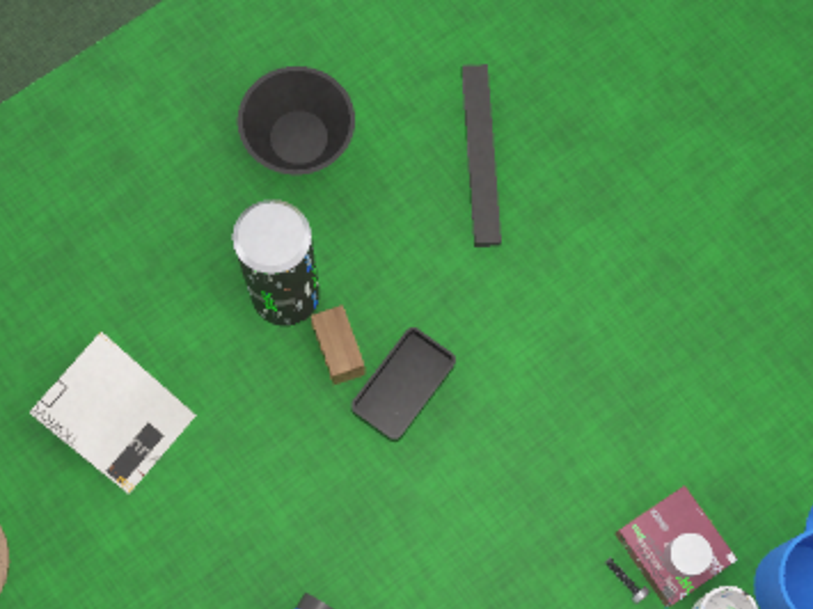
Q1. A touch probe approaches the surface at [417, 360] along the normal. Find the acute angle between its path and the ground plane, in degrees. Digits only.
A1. 90

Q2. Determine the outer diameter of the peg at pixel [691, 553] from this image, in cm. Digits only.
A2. 3.0

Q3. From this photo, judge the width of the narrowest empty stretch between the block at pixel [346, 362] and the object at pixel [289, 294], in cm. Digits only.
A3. 0.6

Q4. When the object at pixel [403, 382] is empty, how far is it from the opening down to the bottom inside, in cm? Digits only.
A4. 1.2

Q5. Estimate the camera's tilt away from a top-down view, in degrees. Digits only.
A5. 18

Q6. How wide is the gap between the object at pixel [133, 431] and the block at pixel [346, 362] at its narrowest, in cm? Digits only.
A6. 10.6

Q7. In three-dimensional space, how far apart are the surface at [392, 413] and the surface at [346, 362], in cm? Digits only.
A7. 5.4

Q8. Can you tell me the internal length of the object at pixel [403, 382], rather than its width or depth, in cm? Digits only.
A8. 7.7

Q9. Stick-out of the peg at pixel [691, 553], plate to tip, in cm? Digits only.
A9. 2.6

